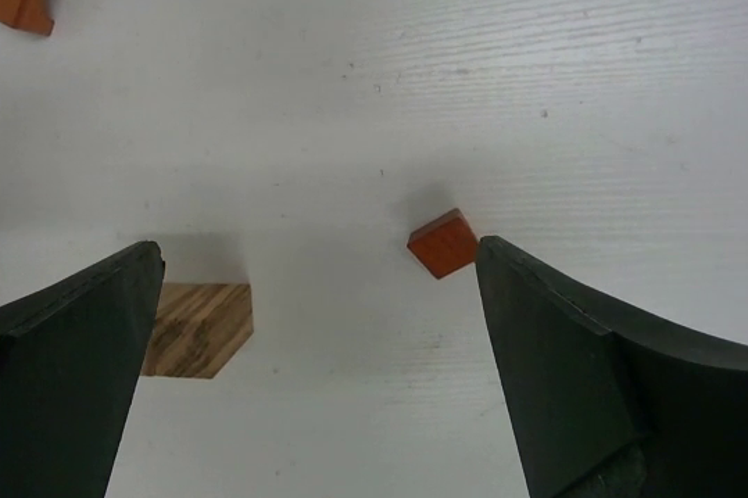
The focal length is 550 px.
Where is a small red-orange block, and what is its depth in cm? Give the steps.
Pixel: (443, 243)
Opposite edges: (419, 260), (471, 230)
Size in the image = sqrt((471 - 419)**2 + (260 - 230)**2) = 60 px
True size ~ 3.0 cm
Depth = focal length * true size / size in the image = 550 * 3.0 / 60 = 27.5 cm
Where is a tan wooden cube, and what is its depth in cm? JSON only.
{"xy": [197, 329], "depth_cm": 25.6}
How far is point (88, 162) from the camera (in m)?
0.32
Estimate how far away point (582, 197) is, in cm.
27.5
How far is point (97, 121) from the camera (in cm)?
32.0
